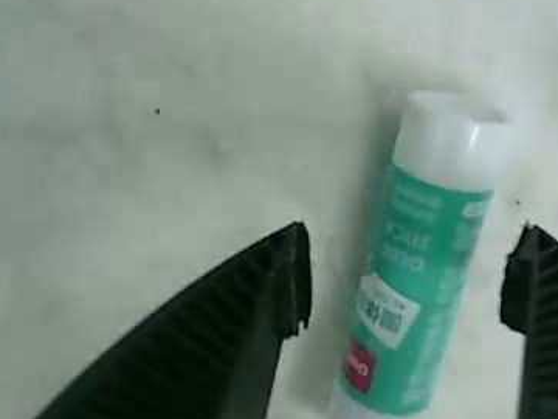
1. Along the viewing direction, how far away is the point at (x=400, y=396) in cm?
14.4 centimeters.
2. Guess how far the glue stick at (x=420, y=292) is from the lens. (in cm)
13.4 centimeters.
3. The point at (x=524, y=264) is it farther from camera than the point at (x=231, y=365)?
Yes.
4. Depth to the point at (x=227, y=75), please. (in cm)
14.3 centimeters.
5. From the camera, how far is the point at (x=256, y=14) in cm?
13.8 centimeters.
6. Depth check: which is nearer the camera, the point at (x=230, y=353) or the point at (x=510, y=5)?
The point at (x=230, y=353).
